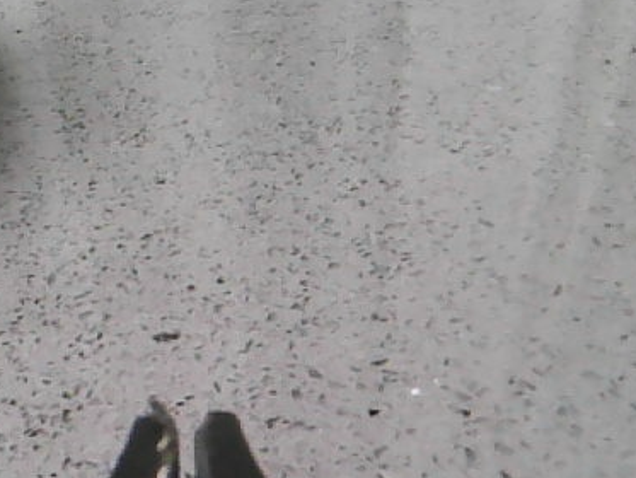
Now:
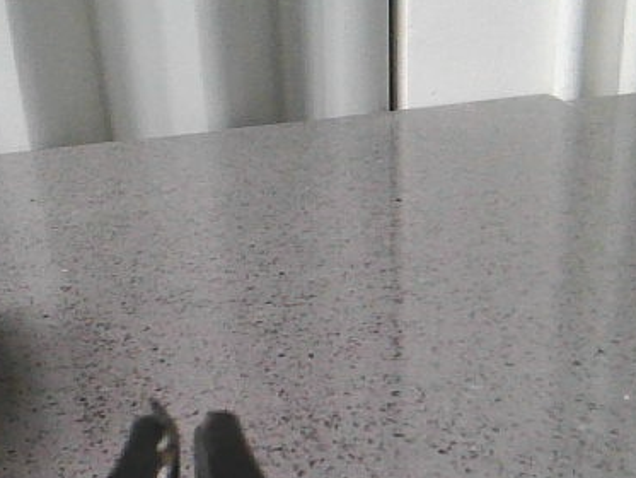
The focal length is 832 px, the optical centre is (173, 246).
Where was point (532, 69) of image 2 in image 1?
out of view
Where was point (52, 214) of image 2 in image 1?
out of view
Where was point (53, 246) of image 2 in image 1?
out of view
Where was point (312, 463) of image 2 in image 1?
[311, 166]
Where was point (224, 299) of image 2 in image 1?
[217, 10]
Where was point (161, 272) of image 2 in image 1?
out of view
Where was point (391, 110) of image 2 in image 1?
out of view
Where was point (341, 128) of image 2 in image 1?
out of view
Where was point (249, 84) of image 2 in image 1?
out of view
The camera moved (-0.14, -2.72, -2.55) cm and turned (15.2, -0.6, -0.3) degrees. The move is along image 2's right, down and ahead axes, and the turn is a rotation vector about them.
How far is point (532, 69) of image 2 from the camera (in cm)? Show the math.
In image 1: out of view, so can't triangulate
Depth ≈ 63.9 cm
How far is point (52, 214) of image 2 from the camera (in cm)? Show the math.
In image 1: out of view, so can't triangulate
Depth ≈ 51.9 cm
